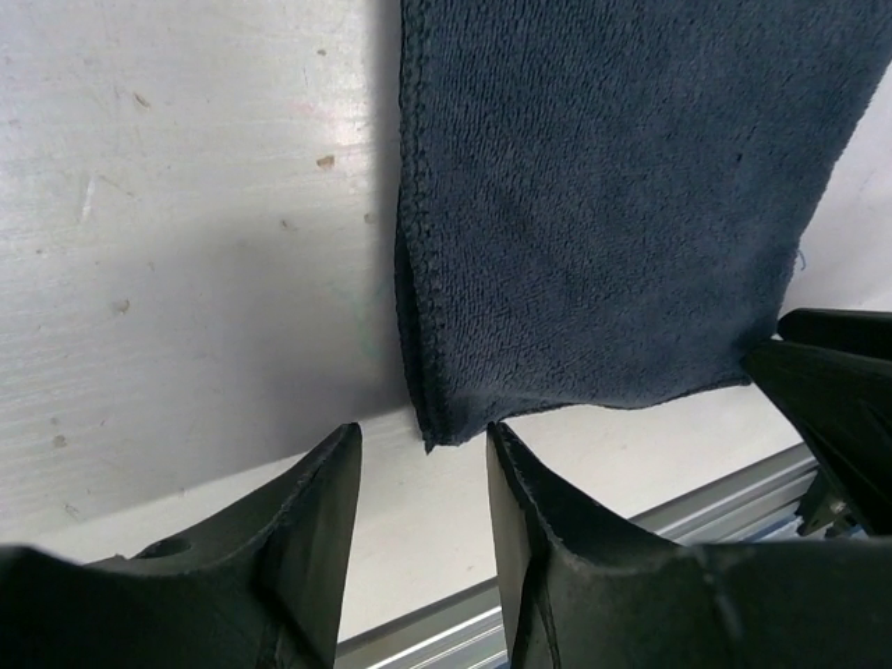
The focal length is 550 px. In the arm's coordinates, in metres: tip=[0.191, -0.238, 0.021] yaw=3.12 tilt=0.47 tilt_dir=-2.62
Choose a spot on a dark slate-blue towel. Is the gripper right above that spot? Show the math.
Dark slate-blue towel: at (618, 160)
Spot straight below the gripper: (411, 405)
Gap right in the image ≈ 0.058 m
Gap up in the image ≈ 0.064 m
Image right, in the arm's axes = (cos(yaw), sin(yaw)) = (cos(3.12), sin(3.12)) = (-1.000, 0.022)
Image up, in the arm's axes = (-sin(yaw), cos(yaw)) = (-0.022, -1.000)
Move = gap right × image right + gap up × image up = 0.058 × (-1.000, 0.022) + 0.064 × (-0.022, -1.000) = (-0.059, -0.063) m
Goal = tip + move = (0.191, -0.238) + (-0.059, -0.063) = (0.132, -0.301) m
Length of the move = √((-0.059)² + (-0.063)²) = 0.086 m
Lined up (within 0.02 m)? 0.086 ≥ 0.02, so no
